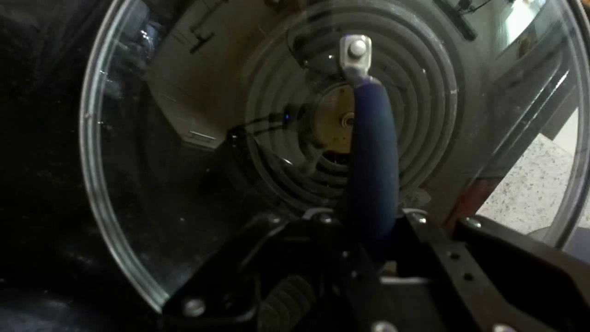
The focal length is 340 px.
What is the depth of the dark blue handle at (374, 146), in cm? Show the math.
Actual size ~ 1.6 cm
Endpoints: (350, 148), (396, 146)
Size in the image = sqrt((396 - 350)**2 + (148 - 146)**2) = 46 px
Depth = focal length * actual size / size in the image = 340 * 1.6 / 46 = 11.8 cm
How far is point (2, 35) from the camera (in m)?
0.247
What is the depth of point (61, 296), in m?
0.338
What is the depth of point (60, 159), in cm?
28.6
